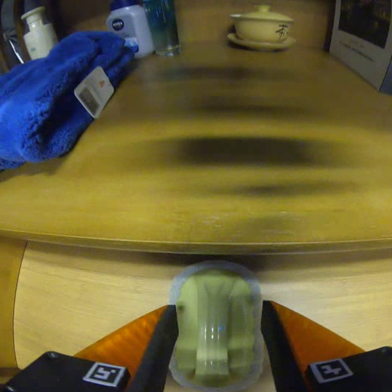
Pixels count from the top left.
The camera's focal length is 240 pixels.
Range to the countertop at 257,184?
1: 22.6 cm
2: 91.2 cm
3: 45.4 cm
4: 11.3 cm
4
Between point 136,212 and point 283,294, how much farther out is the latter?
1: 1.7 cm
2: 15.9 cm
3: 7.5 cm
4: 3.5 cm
3
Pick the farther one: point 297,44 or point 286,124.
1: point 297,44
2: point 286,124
1
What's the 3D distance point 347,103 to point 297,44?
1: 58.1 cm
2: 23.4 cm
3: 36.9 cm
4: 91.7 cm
2
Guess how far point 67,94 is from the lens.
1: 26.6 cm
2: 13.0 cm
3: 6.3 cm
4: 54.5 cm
2
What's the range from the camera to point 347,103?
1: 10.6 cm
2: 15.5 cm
2
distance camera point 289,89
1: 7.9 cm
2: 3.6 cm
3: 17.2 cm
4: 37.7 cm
3
